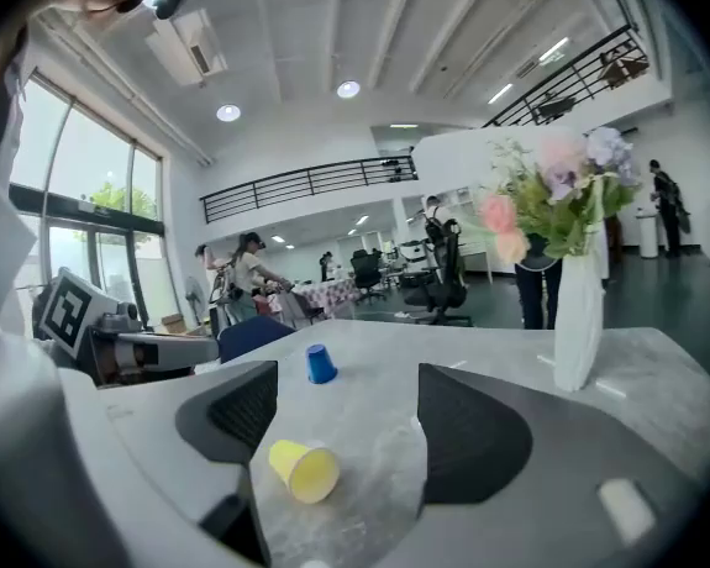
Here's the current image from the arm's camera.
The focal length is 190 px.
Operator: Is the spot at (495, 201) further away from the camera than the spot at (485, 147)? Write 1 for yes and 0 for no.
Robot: 0
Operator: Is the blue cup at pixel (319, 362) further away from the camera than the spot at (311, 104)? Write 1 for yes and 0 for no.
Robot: 0
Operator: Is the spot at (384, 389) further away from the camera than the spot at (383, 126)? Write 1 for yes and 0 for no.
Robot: 0
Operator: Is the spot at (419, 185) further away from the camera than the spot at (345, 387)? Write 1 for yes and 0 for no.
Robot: 1
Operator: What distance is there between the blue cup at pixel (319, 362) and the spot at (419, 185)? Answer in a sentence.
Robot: They're about 18.6 ft apart.
